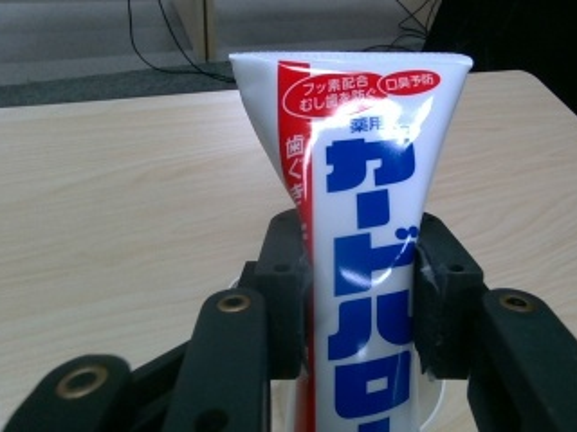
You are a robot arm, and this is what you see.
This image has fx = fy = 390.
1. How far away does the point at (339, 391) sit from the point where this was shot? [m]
That's 0.087 metres.
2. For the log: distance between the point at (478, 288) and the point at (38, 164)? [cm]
Estimated: 38.1 centimetres.
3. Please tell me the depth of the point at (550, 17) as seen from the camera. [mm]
Looks like 1027 millimetres.
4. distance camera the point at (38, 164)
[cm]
Approximately 35.3 centimetres.
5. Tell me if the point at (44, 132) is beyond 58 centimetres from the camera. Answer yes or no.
No
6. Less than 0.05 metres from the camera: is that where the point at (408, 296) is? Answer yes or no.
No
